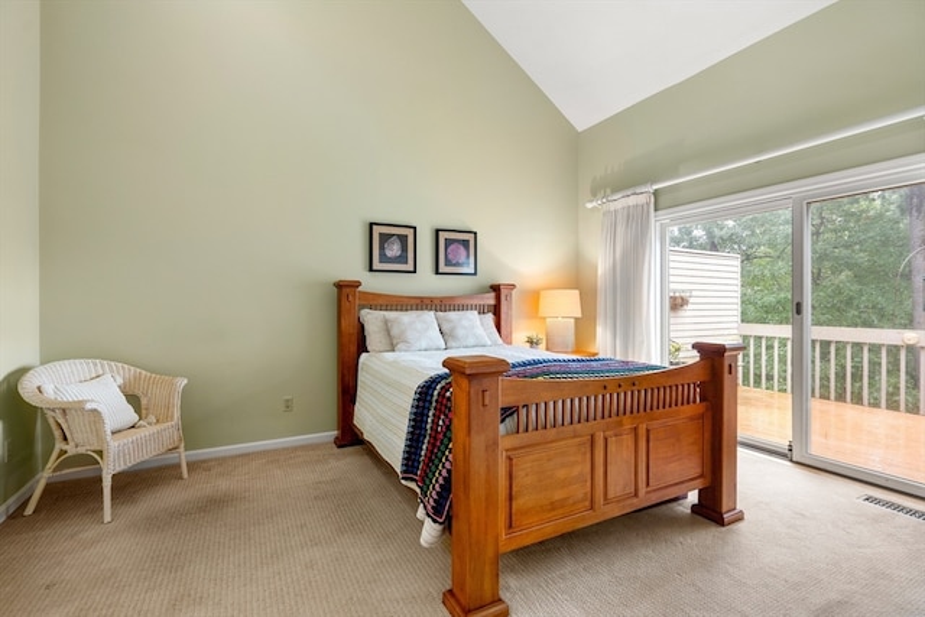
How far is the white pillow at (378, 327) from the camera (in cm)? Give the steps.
Edges: (372, 309), (379, 352)
True span ≈ 34.1 cm
Apparent span = sqrt((379 - 372)^2 + (352 - 309)^2) = 44 px
Focal length ≈ 440 px
Depth = focal length * true span / apparent span = 440 * 34.1 / 44 = 341.0 cm
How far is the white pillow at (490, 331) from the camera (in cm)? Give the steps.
Edges: (484, 313), (497, 345)
True span ≈ 31.1 cm
Apparent span = sqrt((497 - 484)^2 + (345 - 313)^2) = 35 px
Depth = focal length * true span / apparent span = 440 * 31.1 / 35 = 391.0 cm
